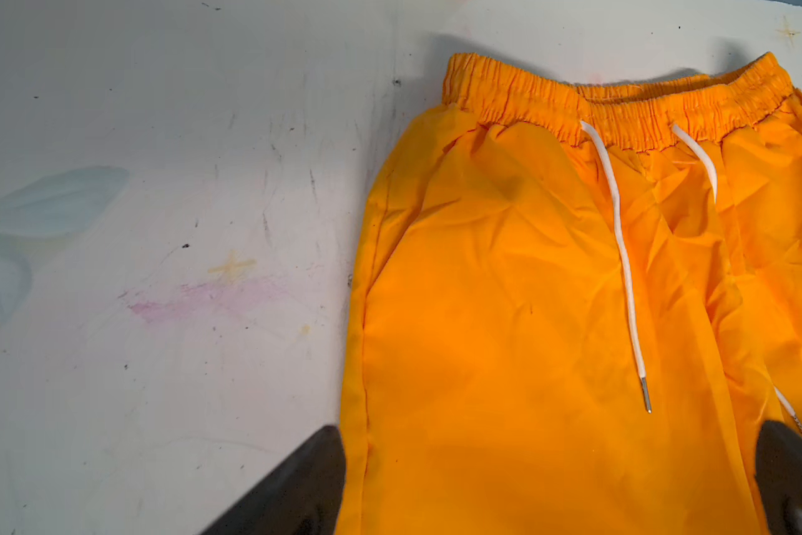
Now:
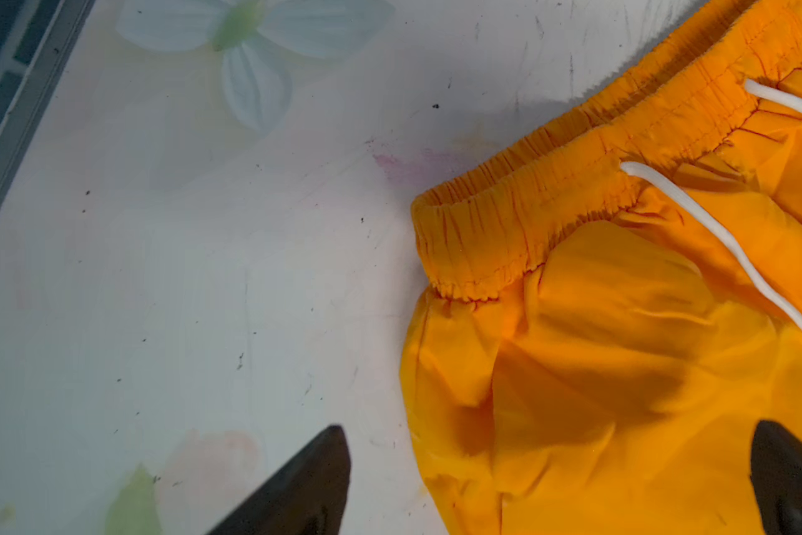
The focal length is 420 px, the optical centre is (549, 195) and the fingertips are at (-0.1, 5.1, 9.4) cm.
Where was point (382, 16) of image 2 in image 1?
[119, 182]
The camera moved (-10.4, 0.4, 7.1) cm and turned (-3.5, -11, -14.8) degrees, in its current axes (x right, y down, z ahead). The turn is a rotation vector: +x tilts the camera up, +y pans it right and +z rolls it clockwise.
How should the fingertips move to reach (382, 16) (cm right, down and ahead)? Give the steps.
In image 1: (119, 182)
Lens distortion: small
Without the rotation = (119, 182) rotated by (3.5, 11, 14.8) degrees = (272, 75)
Parallax in x = 272 - 382 = -110 px
Pixels from centre = 272 - 549 = -277 px
Depth = (focal length × move right - pixels from centre × move ahead) / parallax = (420 × (-10.4) - (-277) × 7.1) / (-110) = (-4368 - (-1966.7)) / (-110) = -2401.3 / (-110) = 21.8 cm
Right of the camera ≈ -8.6 cm
Down from the camera ≈ -8.7 cm
From the fingertips = (right, down, depth) - fingertips = (-8.6, -8.7, 21.8) - (-0.1, 5.1, 9.4) = (-8.5, -13.8, 12.4) cm
Would closing now pinch that exact spot? no
